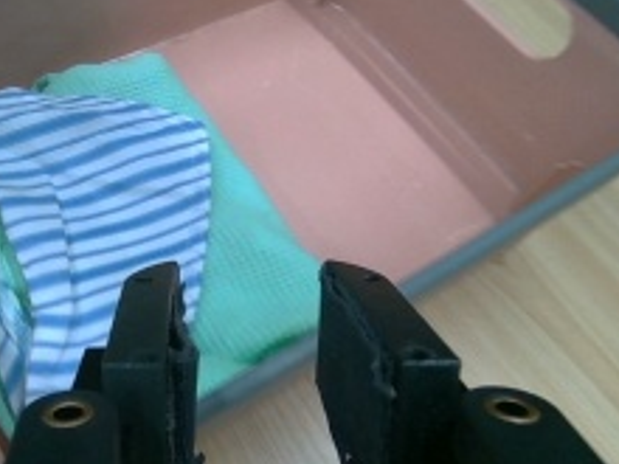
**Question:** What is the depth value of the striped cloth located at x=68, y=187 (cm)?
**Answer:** 21.9

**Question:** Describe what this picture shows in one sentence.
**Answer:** A black two-jaw gripper is over a pinkish-brown open container holding a green cloth and a blue and white striped cloth, on a light wood surface.

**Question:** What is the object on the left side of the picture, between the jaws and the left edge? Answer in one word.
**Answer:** Cloth

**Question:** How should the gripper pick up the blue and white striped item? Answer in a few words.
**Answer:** Pinch a loose fold and lift

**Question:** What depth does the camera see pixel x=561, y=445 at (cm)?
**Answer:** 6.7

